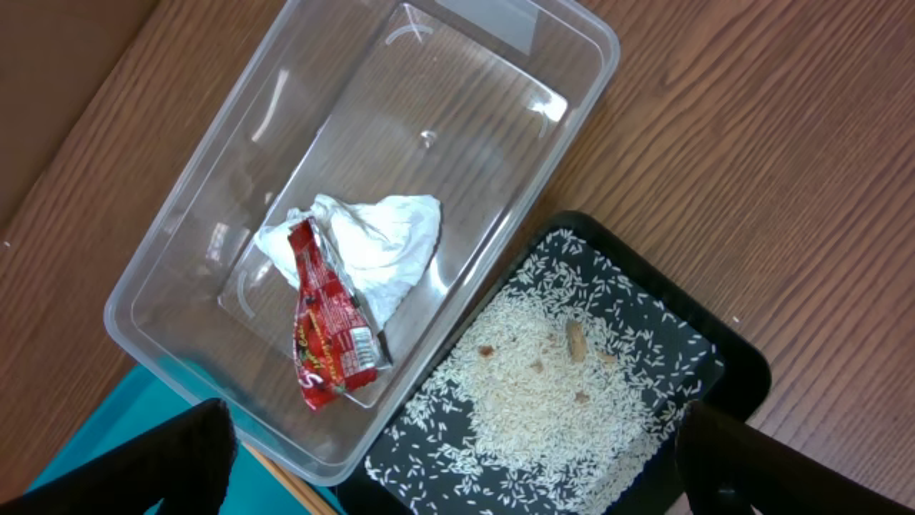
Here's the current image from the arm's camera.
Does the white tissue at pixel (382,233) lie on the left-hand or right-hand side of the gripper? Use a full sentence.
The white tissue at pixel (382,233) lies to the gripper's left.
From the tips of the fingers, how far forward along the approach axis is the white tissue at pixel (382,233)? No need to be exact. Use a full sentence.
The white tissue at pixel (382,233) lies ahead of the gripper tips, along the gripper axis, by 25 cm.
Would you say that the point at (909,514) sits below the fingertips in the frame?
Yes.
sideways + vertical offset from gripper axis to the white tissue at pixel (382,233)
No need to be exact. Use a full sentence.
The alignment correction needed for the white tissue at pixel (382,233) in the end effector's frame is 5 cm to the left and 6 cm down.
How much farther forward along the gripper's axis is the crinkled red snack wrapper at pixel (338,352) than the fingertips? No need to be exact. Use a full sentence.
Along the tool axis, the crinkled red snack wrapper at pixel (338,352) sits beyond the tool tip by 21 cm.
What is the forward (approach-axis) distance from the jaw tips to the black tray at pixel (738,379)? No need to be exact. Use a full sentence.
In the pointing direction, the distance still to close between the jaws and the black tray at pixel (738,379) is 19 cm.
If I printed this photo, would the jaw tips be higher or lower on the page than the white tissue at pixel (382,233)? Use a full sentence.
The jaw tips are lower in the photo.
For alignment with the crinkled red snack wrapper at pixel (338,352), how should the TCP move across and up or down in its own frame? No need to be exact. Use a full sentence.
The alignment correction needed for the crinkled red snack wrapper at pixel (338,352) in the gripper's own frame is 9 cm to the left and 14 cm down.
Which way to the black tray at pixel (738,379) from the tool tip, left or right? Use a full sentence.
The side of the gripper that the black tray at pixel (738,379) is on is the right.
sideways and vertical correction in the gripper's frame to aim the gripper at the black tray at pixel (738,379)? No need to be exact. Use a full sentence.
Aligning the claw with the black tray at pixel (738,379) in the tool frame takes 20 cm to the right and 15 cm down.
